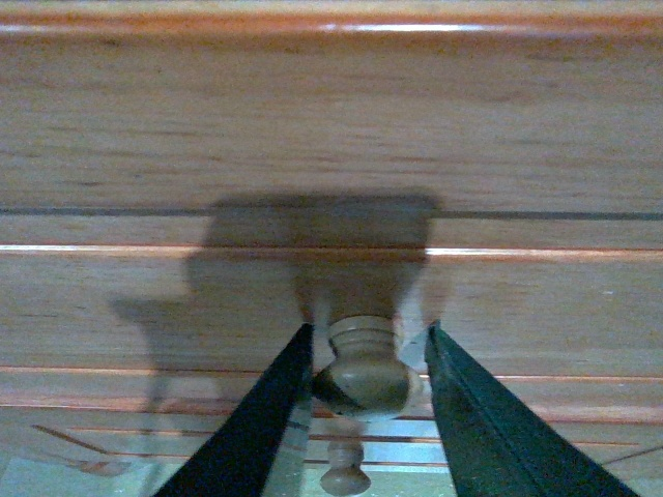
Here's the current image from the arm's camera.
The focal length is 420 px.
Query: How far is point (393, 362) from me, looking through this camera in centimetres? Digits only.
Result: 9
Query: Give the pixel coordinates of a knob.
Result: (365, 374)
